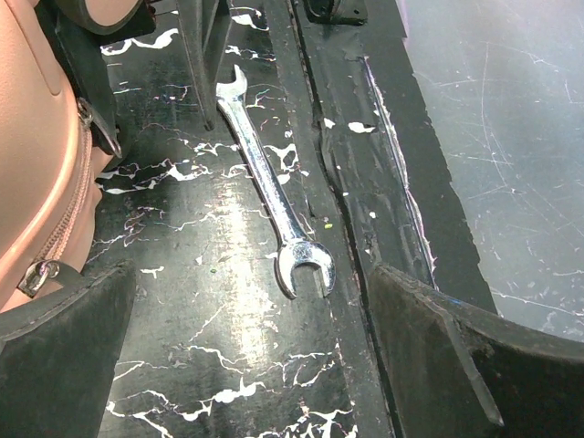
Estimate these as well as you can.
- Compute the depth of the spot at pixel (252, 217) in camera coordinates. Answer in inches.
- ~12.5in.
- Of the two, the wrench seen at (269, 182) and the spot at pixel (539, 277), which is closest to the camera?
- The wrench seen at (269, 182).
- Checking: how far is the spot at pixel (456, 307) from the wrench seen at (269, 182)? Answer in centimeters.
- ~24.2cm.
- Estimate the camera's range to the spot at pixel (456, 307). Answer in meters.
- ~0.103m.
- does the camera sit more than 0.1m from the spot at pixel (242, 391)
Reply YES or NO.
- YES.
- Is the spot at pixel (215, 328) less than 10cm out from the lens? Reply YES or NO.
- NO.
